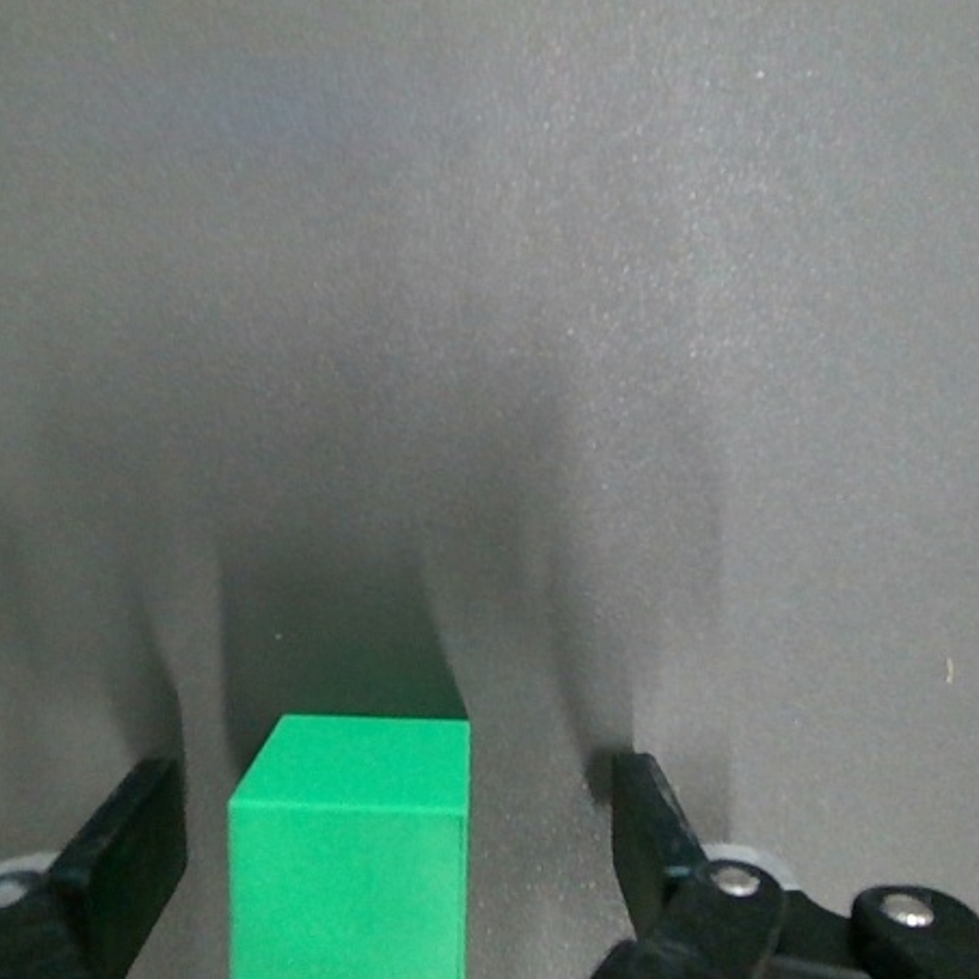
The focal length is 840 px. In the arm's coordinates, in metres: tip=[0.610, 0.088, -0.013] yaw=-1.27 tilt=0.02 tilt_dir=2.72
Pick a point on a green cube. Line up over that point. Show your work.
Green cube: pixel (351, 806)
Where the gripper would land: (400, 820)
Error right in the picture ≈ -0.002 m
Error up in the picture ≈ 0.025 m
Picture right, in the arm's axes = (cos(yaw), sin(yaw)) = (cos(-1.27), sin(-1.27)) = (0.296, -0.955)
Picture up, in the arm's axes = (-sin(yaw), cos(yaw)) = (0.955, 0.296)
Move = error right × picture right + error up × picture up = -0.002 × (0.296, -0.955) + 0.025 × (0.955, 0.296) = (0.023, 0.009) m
Goal = tip + move = (0.610, 0.088) + (0.023, 0.009) = (0.633, 0.097) m
Length of the move = √(0.023² + 0.009²) = 0.025 m
Lined up before the move (within 0.02 m)? 0.025 ≥ 0.02, so no
